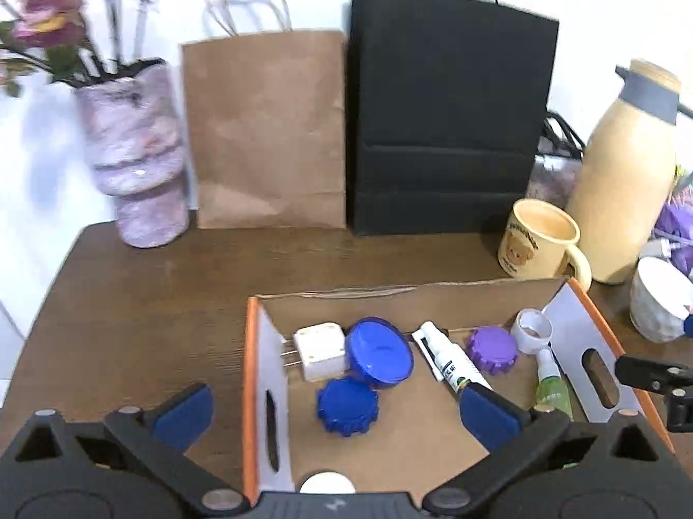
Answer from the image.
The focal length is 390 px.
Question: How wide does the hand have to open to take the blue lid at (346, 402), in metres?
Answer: 0.051 metres

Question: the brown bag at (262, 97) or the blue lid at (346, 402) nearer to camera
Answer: The blue lid

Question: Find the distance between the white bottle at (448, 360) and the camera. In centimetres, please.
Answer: 33.9 centimetres

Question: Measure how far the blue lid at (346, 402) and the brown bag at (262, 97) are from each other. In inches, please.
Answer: 14.2 inches

